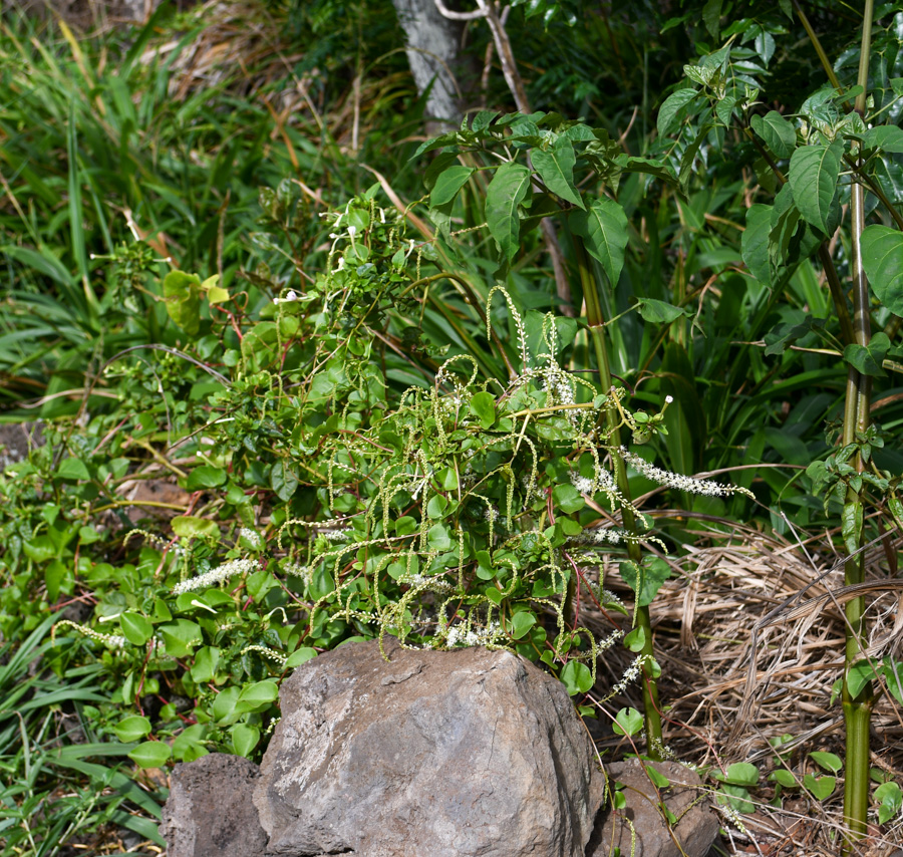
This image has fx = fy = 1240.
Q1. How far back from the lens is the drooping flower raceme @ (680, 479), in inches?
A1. around 70.1 in

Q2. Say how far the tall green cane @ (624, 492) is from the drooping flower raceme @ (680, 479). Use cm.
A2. around 8.2 cm

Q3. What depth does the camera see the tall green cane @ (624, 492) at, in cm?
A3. around 179.5 cm

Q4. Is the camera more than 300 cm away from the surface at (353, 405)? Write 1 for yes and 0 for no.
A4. 0

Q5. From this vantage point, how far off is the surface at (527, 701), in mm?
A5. around 1645 mm

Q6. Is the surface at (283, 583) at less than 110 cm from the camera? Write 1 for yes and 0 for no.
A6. 0

